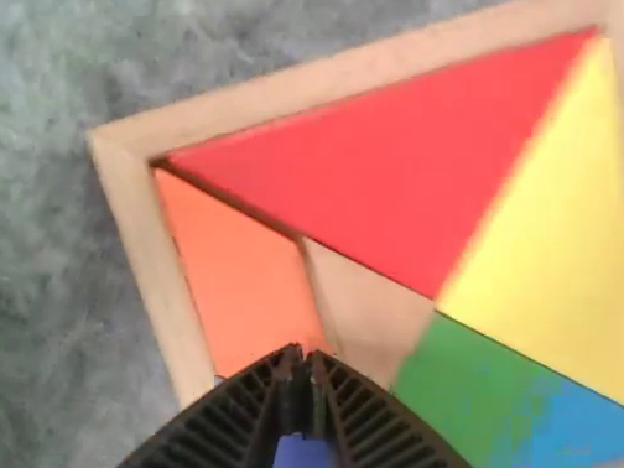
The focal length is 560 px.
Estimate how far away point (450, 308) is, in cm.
13.4
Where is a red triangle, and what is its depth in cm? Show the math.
Pixel: (389, 173)
Opposite edges: (379, 89), (440, 285)
Span in the image = sqrt((440 - 379)^2 + (285 - 89)^2) = 205 px
Real span: about 4.8 cm
Depth = focal length * real span / span in the image = 560 * 4.8 / 205 = 13.1 cm
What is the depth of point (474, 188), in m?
0.131
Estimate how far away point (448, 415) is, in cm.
13.9
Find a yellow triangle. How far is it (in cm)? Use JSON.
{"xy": [554, 281], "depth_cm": 13.3}
